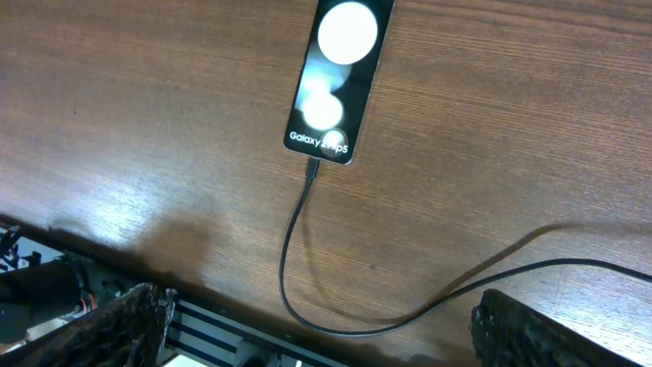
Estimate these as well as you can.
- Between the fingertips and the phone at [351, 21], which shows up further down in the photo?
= the fingertips
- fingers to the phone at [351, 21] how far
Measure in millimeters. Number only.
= 277
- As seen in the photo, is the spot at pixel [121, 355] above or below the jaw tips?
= below
